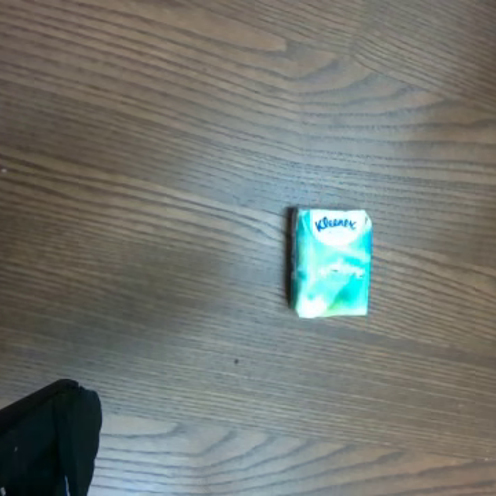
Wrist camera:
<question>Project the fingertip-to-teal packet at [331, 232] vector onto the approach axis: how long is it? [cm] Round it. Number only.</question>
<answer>21</answer>
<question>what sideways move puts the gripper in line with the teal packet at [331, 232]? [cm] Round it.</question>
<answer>right 2</answer>
